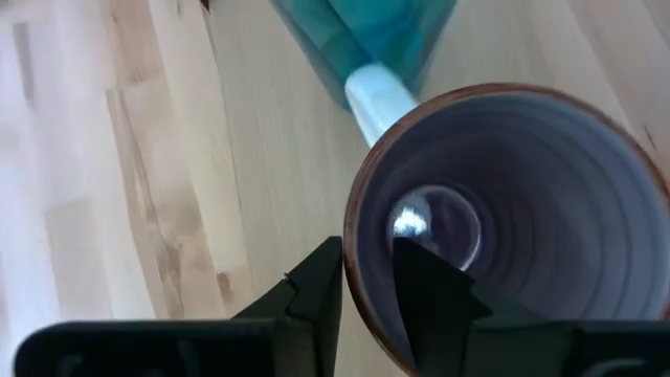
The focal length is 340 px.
tool-frame move to the mug at pixel <544, 209>: Right 63 mm, then up 9 mm, then forward 13 mm
